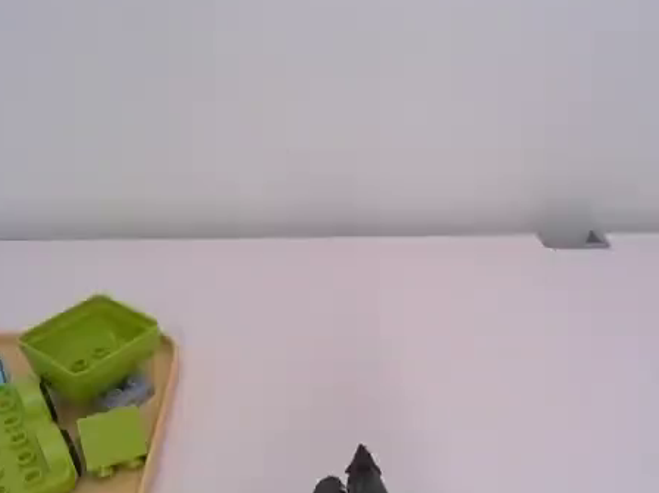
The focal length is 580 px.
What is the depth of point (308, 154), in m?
0.552
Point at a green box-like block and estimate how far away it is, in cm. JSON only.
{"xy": [93, 344], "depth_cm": 37.6}
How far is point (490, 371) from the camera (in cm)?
40.2
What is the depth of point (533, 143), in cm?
55.6
